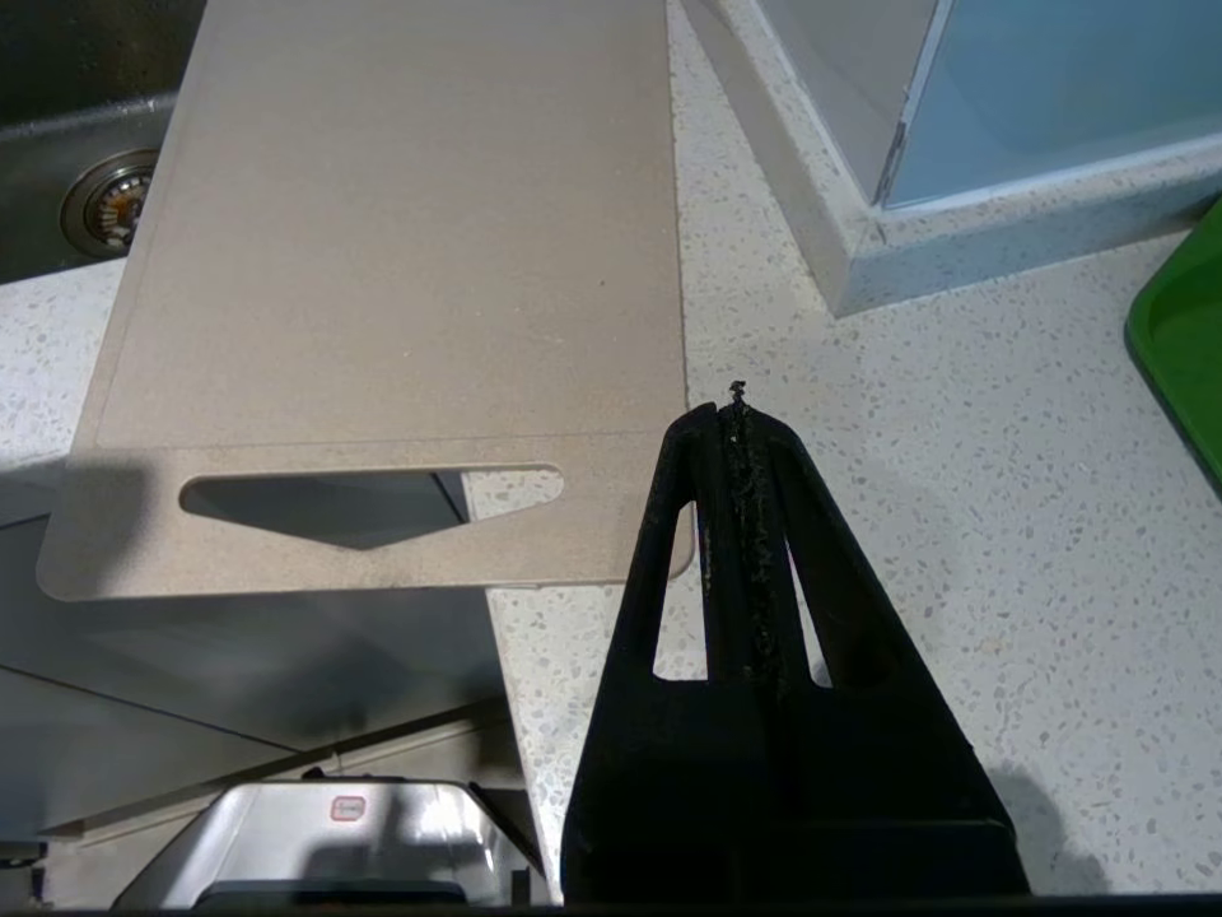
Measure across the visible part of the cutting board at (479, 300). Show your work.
Physical size ~ 26.4 cm
Edges: (115, 300), (681, 300)
Apparent size = 681 - 115 = 566 px
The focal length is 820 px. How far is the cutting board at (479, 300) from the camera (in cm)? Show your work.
Depth = focal length * physical size / apparent size = 820 * 26.4 / 566 = 38.2 cm
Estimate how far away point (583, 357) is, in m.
0.362
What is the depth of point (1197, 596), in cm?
31.7
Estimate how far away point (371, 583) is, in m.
0.299
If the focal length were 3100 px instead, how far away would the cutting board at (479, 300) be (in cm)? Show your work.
Depth = focal length * physical size / apparent size = 3100 * 26.4 / 566 = 144.6 cm
